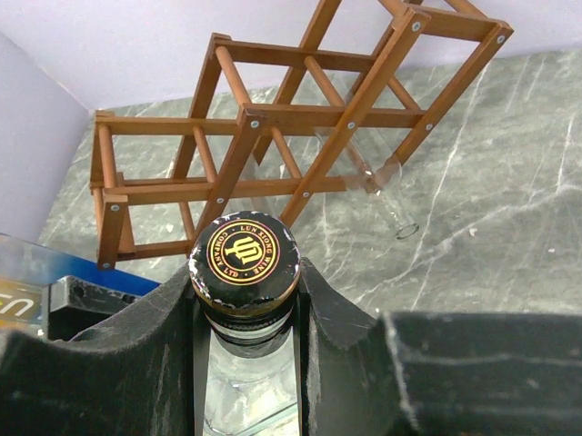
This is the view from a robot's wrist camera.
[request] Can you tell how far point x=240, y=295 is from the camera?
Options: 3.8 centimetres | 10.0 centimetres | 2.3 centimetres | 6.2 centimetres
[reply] 10.0 centimetres
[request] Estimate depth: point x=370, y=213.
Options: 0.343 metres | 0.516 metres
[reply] 0.516 metres
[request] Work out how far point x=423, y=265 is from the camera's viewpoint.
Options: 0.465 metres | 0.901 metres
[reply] 0.465 metres
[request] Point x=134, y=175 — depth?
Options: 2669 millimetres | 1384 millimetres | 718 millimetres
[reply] 718 millimetres
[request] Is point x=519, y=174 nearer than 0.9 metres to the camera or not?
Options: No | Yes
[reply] Yes
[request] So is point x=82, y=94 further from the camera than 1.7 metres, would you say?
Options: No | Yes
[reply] No
